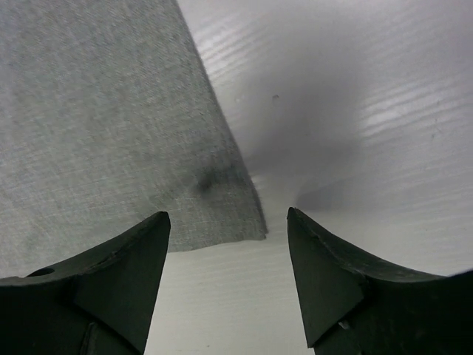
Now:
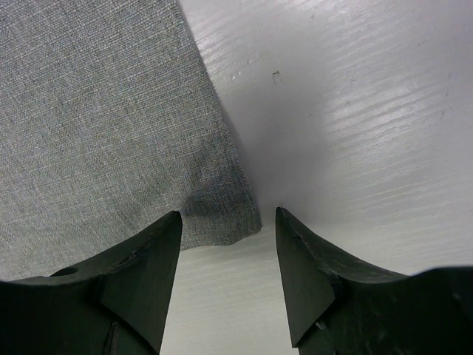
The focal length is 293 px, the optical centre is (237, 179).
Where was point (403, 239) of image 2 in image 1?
[398, 250]
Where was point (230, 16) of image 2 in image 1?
[233, 44]
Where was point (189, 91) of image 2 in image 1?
[198, 108]
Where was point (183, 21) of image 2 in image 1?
[192, 47]
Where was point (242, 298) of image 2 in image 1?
[246, 295]
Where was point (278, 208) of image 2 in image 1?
moved
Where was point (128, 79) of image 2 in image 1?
[145, 97]
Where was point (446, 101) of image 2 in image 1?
[438, 123]
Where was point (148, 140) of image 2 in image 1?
[163, 150]
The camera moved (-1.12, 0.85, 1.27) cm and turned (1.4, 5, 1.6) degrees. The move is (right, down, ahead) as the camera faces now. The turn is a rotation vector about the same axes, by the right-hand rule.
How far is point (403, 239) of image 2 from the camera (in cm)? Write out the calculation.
In image 1: (398, 250)
Lens distortion: small
Without the rotation = (398, 250) rotated by (-1.4, -5, -1.6) degrees = (369, 250)
Shift in x = 369 - 403 = -34 px
Pixels from centre = 369 - 237 = 132 px
Depth = (focal length · move right - pixels from centre · move ahead) / shift = (293 · (-1.12) - 132 · 1.27) / (-34) = (-328.16 - 167.64) / (-34) = -495.8 / (-34) = 14.6 cm
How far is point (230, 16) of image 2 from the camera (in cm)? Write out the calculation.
In image 1: (233, 44)
Lens distortion: small
Without the rotation = (233, 44) rotated by (-1.4, -5, -1.6) degrees = (204, 52)
Shift in y = 52 - 16 = 36 px
Pixels from centre = 52 - 179 = -127 px
Depth = (focal length · move down - pixels from centre · move ahead) / shift = (293 · 0.85 - (-127) · 1.27) / 36 = (249.05 - (-161.29)) / 36 = 410.34 / 36 = 11.4 cm
